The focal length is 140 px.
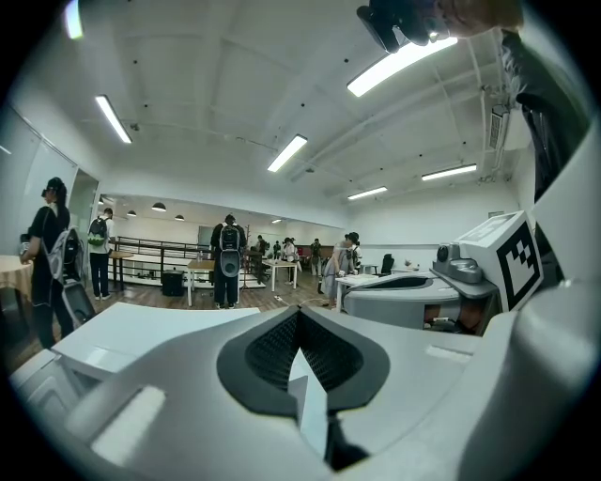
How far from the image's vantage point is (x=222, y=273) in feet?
7.199

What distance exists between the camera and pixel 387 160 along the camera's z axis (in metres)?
2.925

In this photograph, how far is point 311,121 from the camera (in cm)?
228.1

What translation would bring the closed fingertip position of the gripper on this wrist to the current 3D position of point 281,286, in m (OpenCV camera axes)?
(-0.590, 1.416, 4.026)

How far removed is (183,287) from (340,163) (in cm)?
495.0

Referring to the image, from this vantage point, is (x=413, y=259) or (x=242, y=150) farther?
(x=413, y=259)

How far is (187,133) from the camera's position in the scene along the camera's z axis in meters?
2.327

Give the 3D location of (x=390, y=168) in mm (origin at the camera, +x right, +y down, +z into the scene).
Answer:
(2403, -1855, 3192)

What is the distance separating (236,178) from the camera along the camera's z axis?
351.3cm

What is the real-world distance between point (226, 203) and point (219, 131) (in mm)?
1748

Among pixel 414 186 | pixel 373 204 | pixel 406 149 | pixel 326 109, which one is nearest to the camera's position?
pixel 326 109

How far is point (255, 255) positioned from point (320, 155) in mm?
3293

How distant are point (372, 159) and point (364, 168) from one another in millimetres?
413

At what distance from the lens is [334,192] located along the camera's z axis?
487.0 centimetres

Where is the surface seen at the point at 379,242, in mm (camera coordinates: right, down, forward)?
(2849, 183, 4677)

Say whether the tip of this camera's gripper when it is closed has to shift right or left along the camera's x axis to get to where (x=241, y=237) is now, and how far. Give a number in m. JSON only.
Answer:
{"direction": "left", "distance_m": 0.993}

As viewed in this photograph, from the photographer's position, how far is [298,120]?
2.286 m

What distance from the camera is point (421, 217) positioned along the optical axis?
3614 mm

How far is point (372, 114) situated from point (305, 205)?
3222mm

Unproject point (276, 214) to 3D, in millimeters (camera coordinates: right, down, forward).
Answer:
(-712, -692, 4147)

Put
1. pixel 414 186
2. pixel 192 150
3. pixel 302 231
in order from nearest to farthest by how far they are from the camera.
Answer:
pixel 192 150 → pixel 414 186 → pixel 302 231

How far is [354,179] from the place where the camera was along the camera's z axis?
4.039 metres

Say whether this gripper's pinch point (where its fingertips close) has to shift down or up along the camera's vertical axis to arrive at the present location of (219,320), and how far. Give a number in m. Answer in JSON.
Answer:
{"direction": "down", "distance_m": 0.168}

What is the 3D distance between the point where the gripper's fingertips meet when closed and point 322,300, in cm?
337.7

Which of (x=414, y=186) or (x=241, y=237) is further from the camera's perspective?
(x=414, y=186)

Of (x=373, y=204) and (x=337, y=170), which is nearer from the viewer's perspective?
(x=337, y=170)

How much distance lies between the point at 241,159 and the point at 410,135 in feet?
13.643
